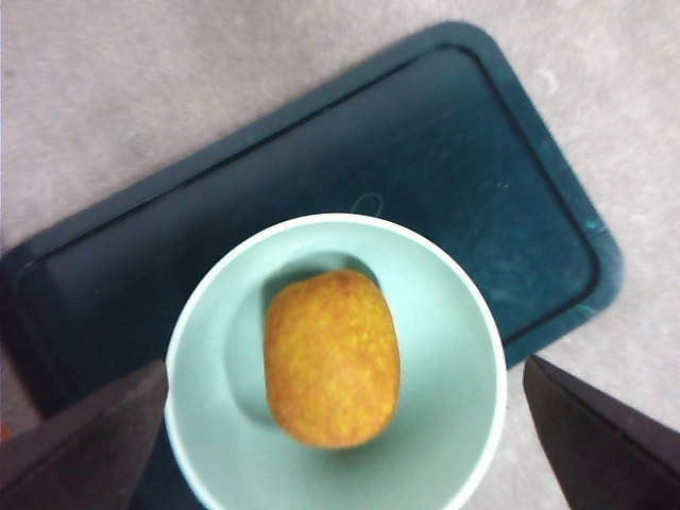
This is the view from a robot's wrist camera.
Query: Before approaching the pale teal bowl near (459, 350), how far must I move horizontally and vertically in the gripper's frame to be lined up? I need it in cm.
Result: Right 4.4 cm and down 3.3 cm
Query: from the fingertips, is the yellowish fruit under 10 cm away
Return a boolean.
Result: True
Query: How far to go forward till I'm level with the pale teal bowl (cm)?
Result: 6.4 cm
